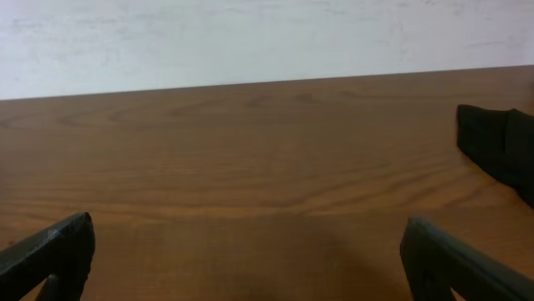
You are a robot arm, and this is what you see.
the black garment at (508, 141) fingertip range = 43 cm
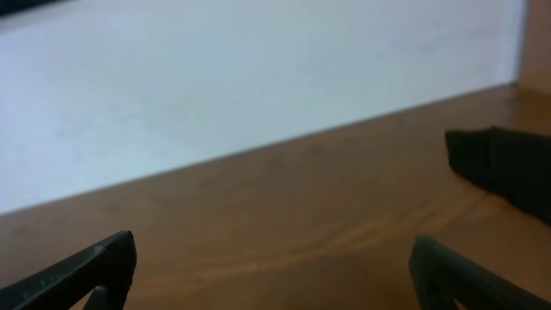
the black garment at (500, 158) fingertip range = 42 cm
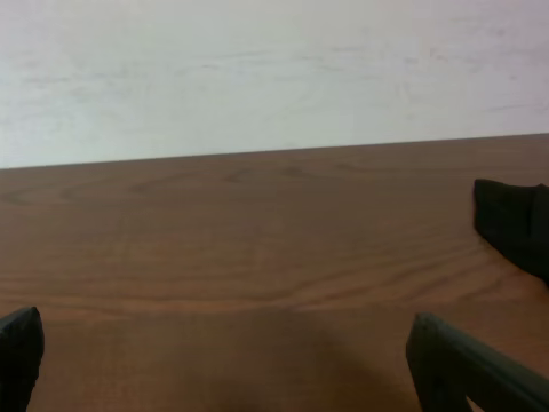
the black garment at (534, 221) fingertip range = 43 cm
